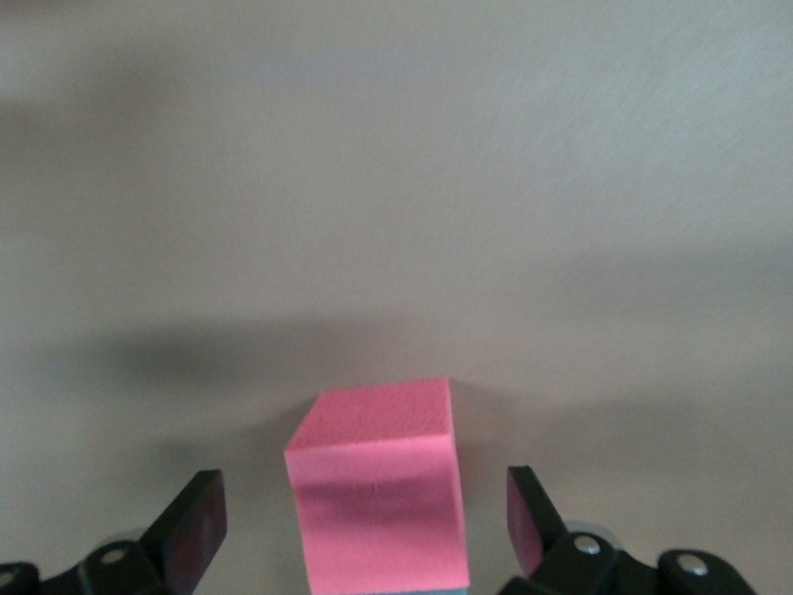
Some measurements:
The separation between the fingertips and the red block at pixel (378, 484) measures 0.7 centimetres.
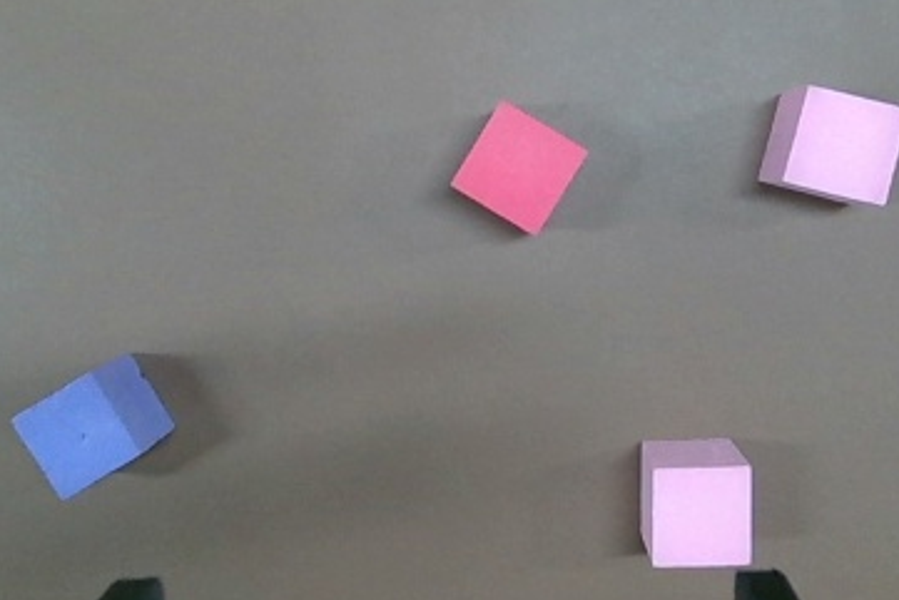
The separation between the fingertips and the pink block at pixel (698, 504) measures 44.9 centimetres.
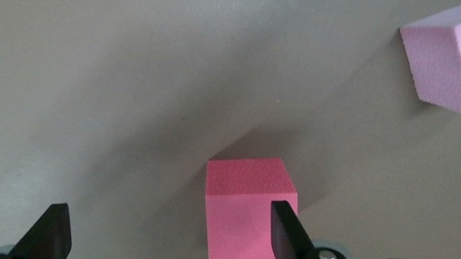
The separation between the fingertips and the pink block at pixel (442, 65) measures 19.5 centimetres.
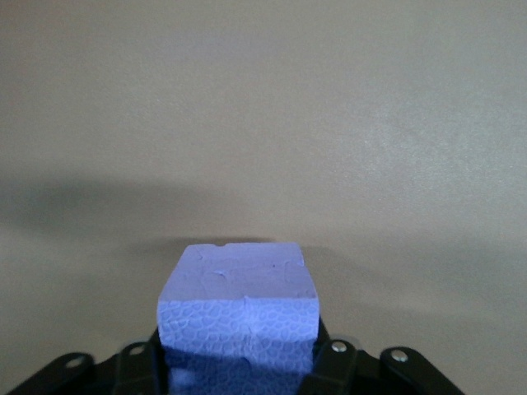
The separation between the fingertips and the purple block at pixel (239, 308) measures 5.7 centimetres.
